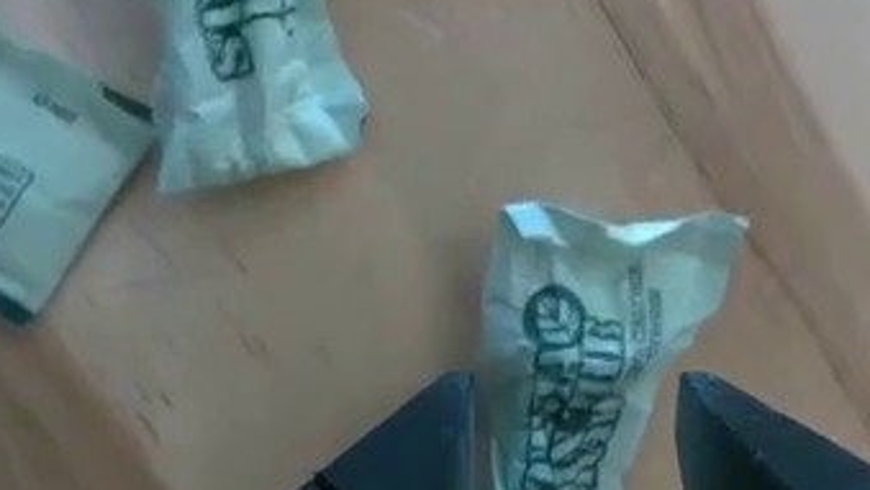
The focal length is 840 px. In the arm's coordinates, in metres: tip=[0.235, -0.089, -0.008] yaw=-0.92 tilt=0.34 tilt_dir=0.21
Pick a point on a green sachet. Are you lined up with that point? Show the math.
Green sachet: pixel (591, 414)
Where the gripper would land: (598, 418)
Gap right in the picture ≈ -0.002 m
Gap up in the picture ≈ 0.001 m
Picture right, in the arm's axes = (cos(yaw), sin(yaw)) = (cos(-0.92), sin(-0.92)) = (0.606, -0.796)
Picture up, in the arm's axes = (-sin(yaw), cos(yaw)) = (0.796, 0.606)
Move = gap right × picture right + gap up × picture up = -0.002 × (0.606, -0.796) + 0.001 × (0.796, 0.606) = (0.000, 0.002) m
Target = tip + move = (0.235, -0.089) + (0.000, 0.002) = (0.235, -0.087) m
Distance to move = √(0.000² + 0.002²) = 0.002 m
Lined up (within 0.02 m)? 0.002 < 0.02, so yes
